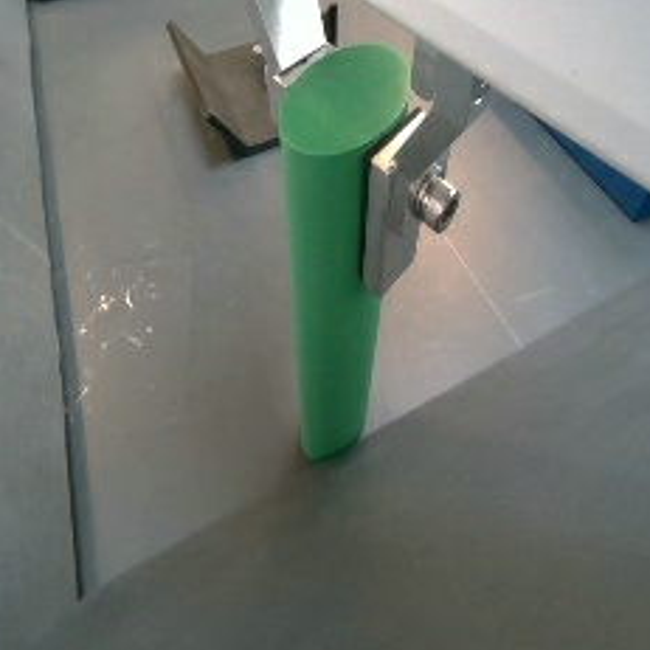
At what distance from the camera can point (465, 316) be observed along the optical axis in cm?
27.6

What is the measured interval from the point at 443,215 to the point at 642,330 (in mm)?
164

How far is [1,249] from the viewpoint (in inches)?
10.15

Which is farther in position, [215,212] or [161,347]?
[215,212]

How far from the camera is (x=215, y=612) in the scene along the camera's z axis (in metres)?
0.147

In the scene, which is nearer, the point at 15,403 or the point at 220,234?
the point at 15,403

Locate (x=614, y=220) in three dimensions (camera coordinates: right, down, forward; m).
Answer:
(0.213, -0.057, 0.317)

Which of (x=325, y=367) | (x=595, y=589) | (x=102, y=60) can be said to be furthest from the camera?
(x=102, y=60)

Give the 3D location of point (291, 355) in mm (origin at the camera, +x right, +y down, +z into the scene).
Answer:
(-20, 14, 262)

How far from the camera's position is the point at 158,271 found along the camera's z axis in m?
0.291

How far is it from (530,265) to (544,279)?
0.038 ft

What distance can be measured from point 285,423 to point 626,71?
0.202m

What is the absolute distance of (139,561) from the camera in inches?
8.19

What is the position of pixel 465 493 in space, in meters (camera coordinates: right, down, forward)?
(0.049, 0.044, 0.153)

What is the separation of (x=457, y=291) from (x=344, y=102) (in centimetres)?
18.9

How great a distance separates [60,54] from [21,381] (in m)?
0.313

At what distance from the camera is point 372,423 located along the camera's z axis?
0.789 ft

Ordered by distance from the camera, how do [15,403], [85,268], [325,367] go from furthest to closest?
[85,268] → [15,403] → [325,367]

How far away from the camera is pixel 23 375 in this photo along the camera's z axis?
225mm

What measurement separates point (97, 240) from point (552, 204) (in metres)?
0.331

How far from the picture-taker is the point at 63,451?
219 mm

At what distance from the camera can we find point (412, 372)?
0.256 m

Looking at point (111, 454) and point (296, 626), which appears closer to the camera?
point (296, 626)
